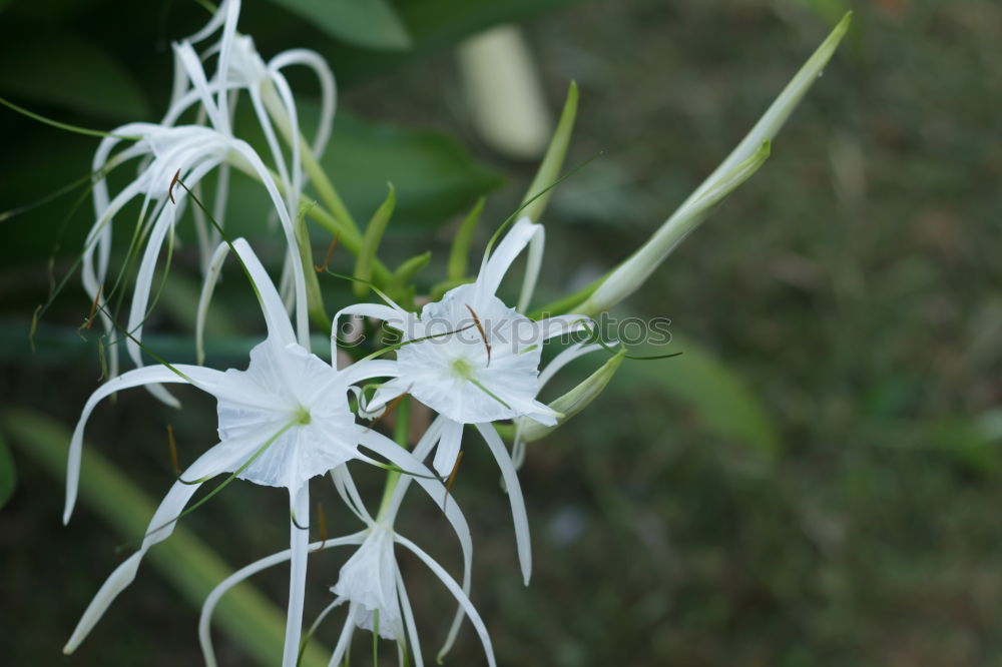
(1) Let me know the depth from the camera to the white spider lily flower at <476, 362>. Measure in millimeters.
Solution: 549 mm
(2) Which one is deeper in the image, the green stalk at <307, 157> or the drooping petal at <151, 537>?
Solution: The green stalk
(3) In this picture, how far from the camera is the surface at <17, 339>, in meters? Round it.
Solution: 0.78 m
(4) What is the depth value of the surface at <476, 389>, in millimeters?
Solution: 547 mm
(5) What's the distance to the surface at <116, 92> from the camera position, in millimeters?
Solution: 827 mm
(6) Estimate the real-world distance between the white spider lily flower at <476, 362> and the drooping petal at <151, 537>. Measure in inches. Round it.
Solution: 6 in
